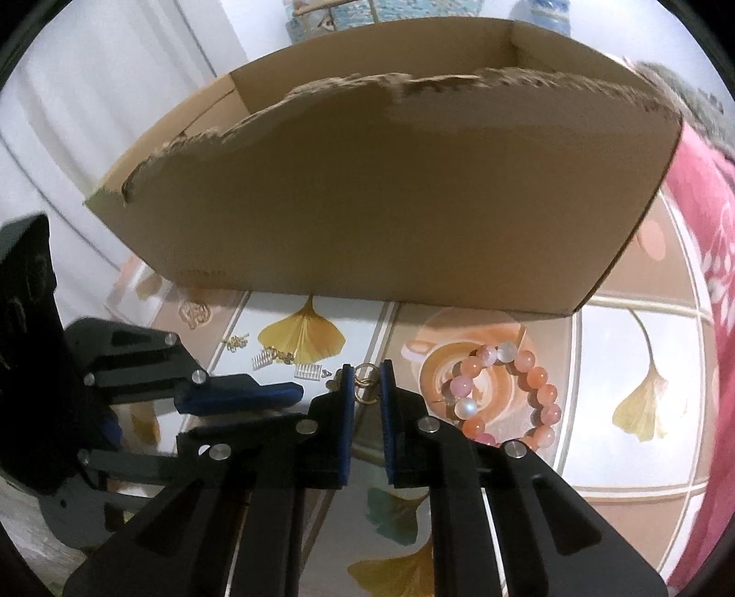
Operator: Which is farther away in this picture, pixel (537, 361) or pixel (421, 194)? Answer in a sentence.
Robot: Depth comparison of pixel (537, 361) and pixel (421, 194): the farther is pixel (537, 361).
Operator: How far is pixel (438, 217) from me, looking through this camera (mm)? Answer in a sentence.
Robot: Pixel (438, 217) sits 84 millimetres from the camera.
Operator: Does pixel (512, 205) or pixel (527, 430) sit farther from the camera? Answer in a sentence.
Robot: Comparing how far pixel (512, 205) and pixel (527, 430) are from the camera, the farther is pixel (527, 430).
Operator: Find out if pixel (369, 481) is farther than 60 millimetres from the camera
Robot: yes
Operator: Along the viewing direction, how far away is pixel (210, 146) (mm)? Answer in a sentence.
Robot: Pixel (210, 146) sits 69 millimetres from the camera.
